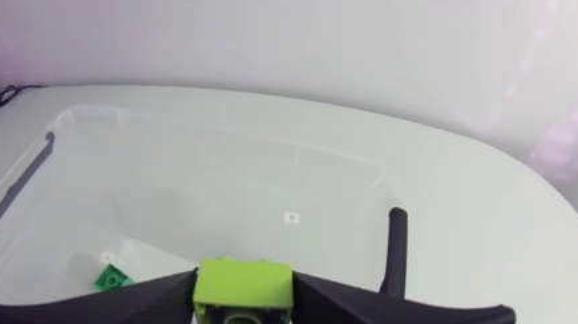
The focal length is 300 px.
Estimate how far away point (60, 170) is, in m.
0.434
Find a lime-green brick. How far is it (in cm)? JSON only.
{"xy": [243, 307], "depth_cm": 11.4}
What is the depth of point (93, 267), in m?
0.329
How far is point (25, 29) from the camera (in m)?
0.506
